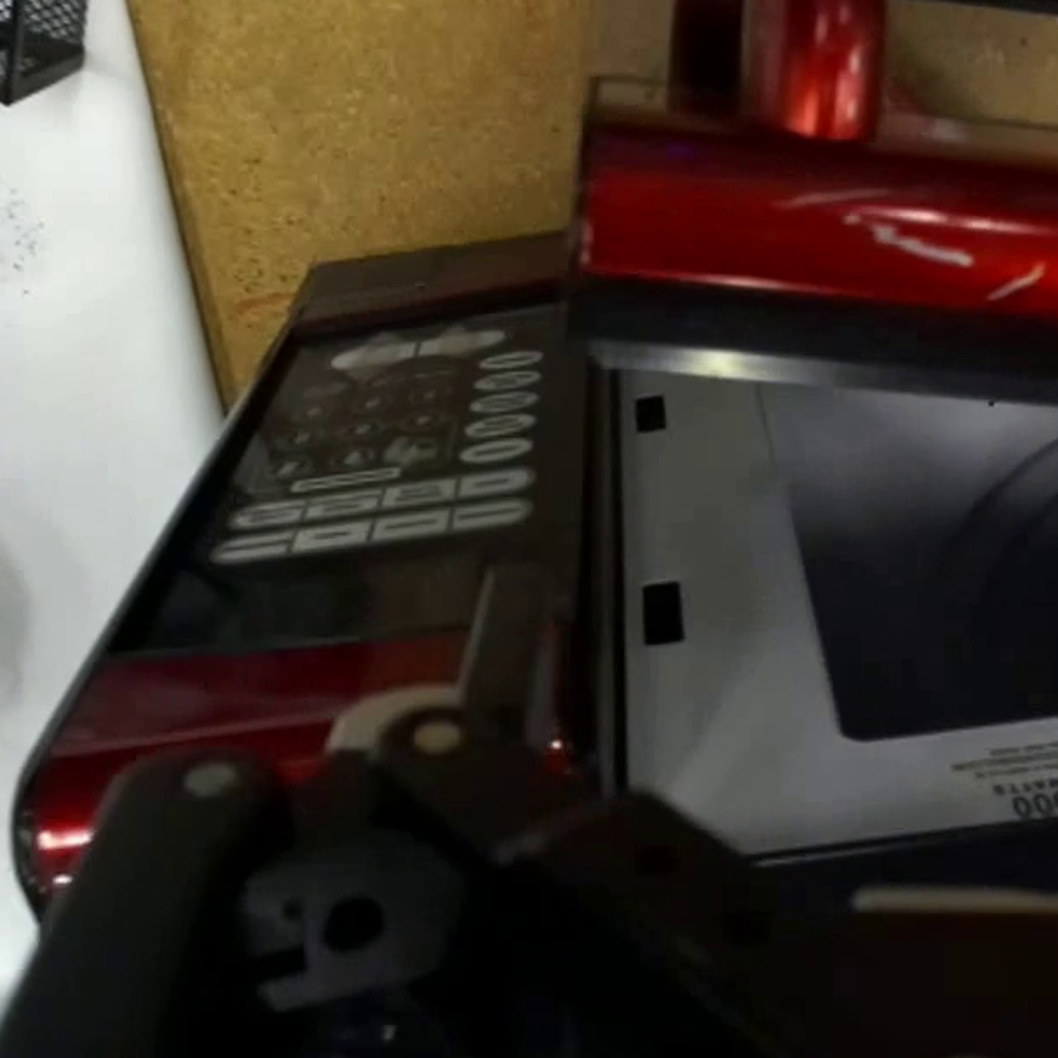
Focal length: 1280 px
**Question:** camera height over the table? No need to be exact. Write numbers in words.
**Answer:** eighteen inches

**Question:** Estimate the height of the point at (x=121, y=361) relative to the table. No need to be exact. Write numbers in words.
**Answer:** zero inches

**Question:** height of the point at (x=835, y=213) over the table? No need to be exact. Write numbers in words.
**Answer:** eleven inches

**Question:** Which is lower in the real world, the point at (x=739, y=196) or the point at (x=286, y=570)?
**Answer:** the point at (x=286, y=570)

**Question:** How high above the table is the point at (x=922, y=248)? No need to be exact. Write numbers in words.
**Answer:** eleven inches

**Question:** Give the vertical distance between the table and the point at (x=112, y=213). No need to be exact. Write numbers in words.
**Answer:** zero inches

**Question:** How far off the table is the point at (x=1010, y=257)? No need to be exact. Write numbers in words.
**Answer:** eleven inches

